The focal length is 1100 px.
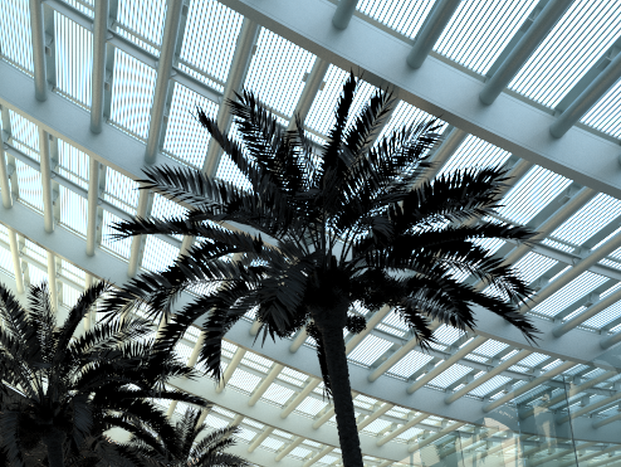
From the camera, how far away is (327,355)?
13065mm

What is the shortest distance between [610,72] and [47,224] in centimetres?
1482

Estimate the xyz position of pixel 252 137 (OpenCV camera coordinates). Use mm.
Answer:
(-621, -987, 12752)

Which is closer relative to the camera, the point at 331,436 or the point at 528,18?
the point at 528,18

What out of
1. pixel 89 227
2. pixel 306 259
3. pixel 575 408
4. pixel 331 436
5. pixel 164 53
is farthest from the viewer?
pixel 331 436

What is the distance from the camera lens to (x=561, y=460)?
9588mm

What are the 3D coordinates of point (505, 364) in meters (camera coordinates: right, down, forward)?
(3.91, 2.52, 21.97)

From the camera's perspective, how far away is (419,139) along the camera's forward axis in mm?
12894

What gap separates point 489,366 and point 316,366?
14.0 feet

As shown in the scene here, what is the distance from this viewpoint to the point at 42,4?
16745mm

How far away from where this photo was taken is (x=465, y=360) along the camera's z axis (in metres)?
22.7

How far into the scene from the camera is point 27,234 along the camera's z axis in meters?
24.7

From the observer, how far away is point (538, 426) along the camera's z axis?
9650 millimetres

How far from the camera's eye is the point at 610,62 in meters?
12.7

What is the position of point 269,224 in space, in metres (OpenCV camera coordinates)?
(-0.44, -0.08, 12.48)

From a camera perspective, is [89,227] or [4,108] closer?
[4,108]

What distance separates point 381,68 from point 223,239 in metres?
2.78

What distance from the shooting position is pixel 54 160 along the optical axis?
22266 mm

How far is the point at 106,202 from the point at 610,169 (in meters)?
11.2

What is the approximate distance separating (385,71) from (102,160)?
7016mm

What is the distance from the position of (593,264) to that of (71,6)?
8323 millimetres

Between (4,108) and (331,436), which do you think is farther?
(331,436)

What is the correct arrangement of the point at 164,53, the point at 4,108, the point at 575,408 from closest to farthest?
the point at 575,408 < the point at 164,53 < the point at 4,108
